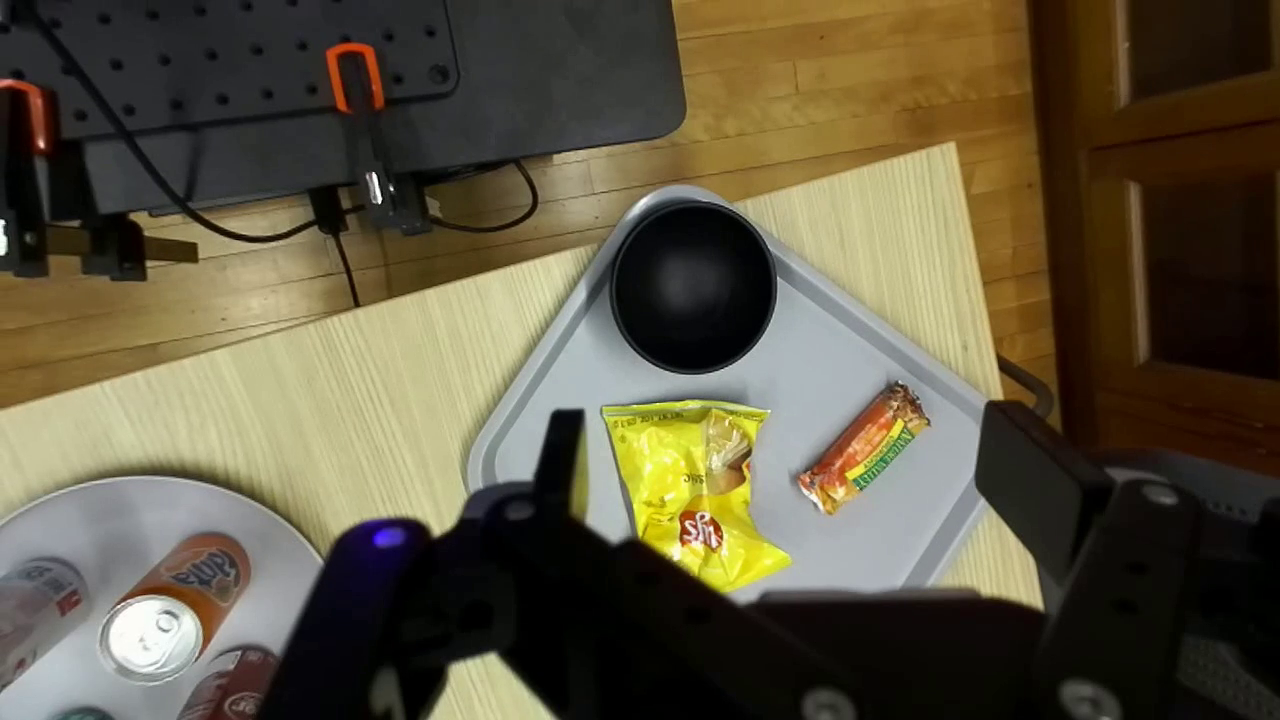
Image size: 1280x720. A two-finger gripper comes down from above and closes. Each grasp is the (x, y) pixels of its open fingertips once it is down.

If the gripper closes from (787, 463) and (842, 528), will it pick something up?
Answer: No

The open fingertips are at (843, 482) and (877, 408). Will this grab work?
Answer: No

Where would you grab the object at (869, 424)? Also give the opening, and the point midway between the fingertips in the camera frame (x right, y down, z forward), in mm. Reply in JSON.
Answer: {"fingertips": [[831, 415], [889, 472]], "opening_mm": 77, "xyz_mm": [183, 79, 624]}

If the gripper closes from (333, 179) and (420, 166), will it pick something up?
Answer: Yes

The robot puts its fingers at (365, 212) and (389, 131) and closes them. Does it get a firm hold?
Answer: No

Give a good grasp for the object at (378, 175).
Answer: [[338, 137], [402, 134]]

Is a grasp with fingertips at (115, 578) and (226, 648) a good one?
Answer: Yes

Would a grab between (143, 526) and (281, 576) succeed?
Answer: No

